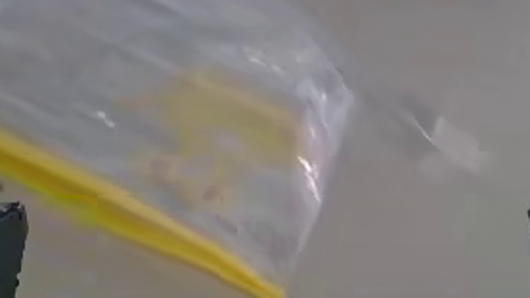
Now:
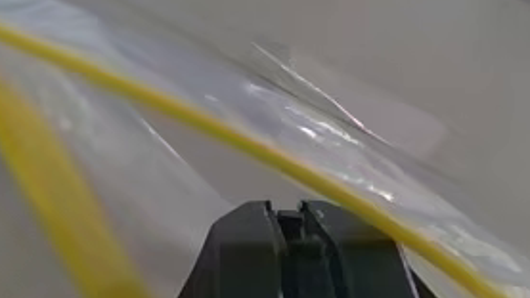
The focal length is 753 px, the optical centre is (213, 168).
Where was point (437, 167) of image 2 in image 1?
[481, 183]
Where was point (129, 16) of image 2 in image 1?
[280, 32]
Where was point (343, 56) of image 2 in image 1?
[433, 98]
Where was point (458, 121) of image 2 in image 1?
[510, 161]
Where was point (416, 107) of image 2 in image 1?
[479, 144]
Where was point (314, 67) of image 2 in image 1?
[407, 98]
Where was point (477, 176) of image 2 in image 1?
[512, 198]
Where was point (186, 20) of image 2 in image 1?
[320, 45]
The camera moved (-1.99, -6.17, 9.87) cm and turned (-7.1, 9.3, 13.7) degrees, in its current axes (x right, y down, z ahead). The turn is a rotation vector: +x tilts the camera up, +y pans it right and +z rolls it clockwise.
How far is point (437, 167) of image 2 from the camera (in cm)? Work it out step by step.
In image 1: (481, 183)
Lens distortion: small
Corrected for the turn = (481, 183) rotated by (7.1, -9.3, -13.7) degrees = (338, 44)
Parallax in y = 44 - 167 = -123 px
Pixels from centre = 44 - 168 = -124 px
Depth = (focal length * move down - pixels from centre * move ahead) / parallax = (753 * (-6.17) - (-124) * 9.87) / (-123) = (-4646.01 - (-1223.88)) / (-123) = -3422.13 / (-123) = 27.8 cm
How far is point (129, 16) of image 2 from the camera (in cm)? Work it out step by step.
In image 1: (280, 32)
Lens distortion: small
Corrected for the turn = (280, 32) rotated by (7.1, -9.3, -13.7) degrees = (112, -65)
Parallax in y = -65 - 16 = -81 px
Pixels from centre = -65 - 168 = -233 px
Depth = (focal length * move down - pixels from centre * move ahead) / parallax = (753 * (-6.17) - (-233) * 9.87) / (-81) = (-4646.01 - (-2299.71)) / (-81) = -2346.3 / (-81) = 29.0 cm
